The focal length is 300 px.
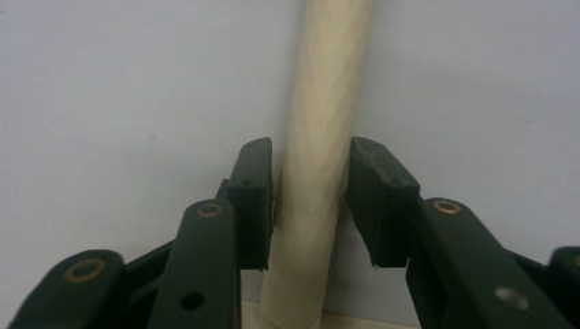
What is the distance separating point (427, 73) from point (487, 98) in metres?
0.025

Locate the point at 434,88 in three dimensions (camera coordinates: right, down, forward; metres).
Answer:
(0.055, -0.029, 0.113)

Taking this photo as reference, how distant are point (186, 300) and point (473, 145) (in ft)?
0.366

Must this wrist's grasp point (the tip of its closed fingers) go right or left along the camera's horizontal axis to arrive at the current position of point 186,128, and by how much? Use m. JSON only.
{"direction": "left", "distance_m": 0.047}

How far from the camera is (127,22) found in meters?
0.114

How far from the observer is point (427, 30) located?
0.115m

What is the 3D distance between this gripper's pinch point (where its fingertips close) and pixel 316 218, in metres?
0.027

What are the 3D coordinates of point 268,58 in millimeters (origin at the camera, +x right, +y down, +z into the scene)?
(-8, -40, 113)

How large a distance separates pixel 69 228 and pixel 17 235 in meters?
0.019

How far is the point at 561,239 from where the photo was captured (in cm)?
10.9

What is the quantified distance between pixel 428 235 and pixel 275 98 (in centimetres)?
7.2

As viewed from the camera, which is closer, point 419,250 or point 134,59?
point 419,250

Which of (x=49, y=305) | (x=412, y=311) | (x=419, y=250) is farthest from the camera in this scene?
(x=412, y=311)

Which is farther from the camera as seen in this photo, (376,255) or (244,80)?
(244,80)

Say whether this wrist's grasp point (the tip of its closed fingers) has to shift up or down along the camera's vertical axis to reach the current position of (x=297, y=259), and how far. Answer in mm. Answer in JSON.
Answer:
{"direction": "down", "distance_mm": 21}

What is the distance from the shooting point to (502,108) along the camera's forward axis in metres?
0.113

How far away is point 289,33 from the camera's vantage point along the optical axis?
0.374ft

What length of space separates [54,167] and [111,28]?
0.187 feet

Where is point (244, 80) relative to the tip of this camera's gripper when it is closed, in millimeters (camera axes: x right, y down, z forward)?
(-26, -38, 0)

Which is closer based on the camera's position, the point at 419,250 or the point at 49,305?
the point at 49,305

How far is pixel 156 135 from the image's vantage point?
0.111 meters

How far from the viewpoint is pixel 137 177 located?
11.0cm

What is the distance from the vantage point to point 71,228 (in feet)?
0.356

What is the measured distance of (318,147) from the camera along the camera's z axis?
8.7 centimetres

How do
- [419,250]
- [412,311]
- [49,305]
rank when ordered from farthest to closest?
[412,311] > [419,250] > [49,305]

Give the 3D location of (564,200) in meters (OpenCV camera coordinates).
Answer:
(0.103, 0.014, 0.110)
